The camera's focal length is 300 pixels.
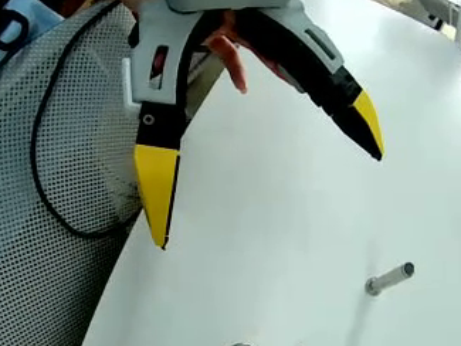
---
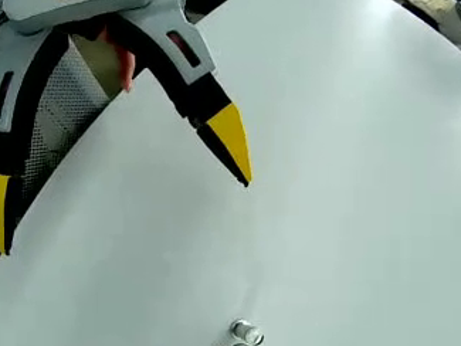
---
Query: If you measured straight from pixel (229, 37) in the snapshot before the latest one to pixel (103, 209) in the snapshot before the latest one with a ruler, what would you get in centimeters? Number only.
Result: 18.1
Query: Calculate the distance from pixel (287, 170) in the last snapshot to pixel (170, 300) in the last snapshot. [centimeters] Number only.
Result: 15.4
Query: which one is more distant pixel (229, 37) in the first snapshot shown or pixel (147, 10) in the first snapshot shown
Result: pixel (229, 37) in the first snapshot shown
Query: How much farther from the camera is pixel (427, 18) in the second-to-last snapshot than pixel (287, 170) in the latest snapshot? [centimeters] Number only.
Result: 179.1
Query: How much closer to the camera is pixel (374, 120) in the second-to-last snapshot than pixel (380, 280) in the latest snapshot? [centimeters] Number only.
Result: 5.9
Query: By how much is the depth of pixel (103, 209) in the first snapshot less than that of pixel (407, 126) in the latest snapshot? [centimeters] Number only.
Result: 7.3
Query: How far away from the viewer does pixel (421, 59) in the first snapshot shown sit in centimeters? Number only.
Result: 44.5
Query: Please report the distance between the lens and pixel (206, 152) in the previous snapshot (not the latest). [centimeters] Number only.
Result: 29.4
